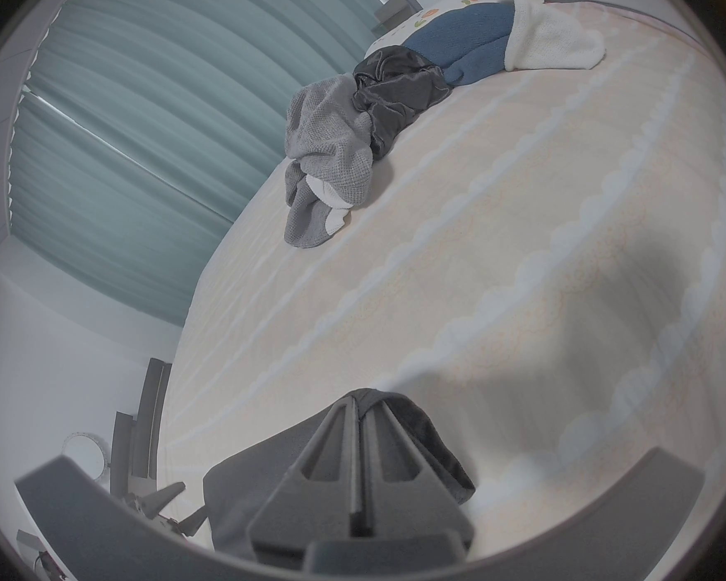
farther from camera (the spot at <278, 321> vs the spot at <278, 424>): the spot at <278, 321>
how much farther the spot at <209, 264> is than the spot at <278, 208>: 657mm
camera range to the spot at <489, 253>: 117mm
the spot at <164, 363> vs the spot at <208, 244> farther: the spot at <164, 363>
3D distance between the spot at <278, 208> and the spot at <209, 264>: 988mm
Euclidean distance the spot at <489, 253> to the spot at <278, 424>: 217mm
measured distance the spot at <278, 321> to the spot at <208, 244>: 1685mm
